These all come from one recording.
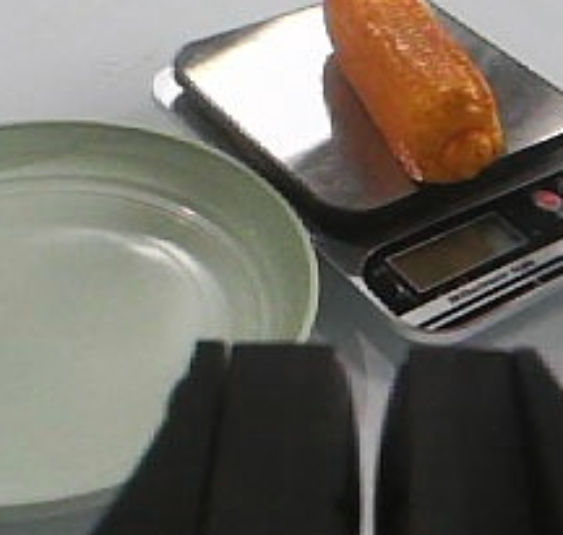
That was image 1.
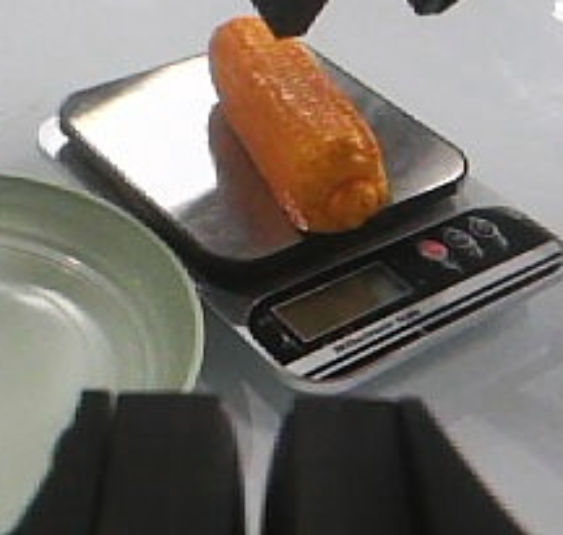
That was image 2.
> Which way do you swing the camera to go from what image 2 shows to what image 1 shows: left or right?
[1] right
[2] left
2
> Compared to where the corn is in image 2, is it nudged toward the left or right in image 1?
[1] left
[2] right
2
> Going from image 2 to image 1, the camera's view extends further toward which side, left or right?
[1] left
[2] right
1
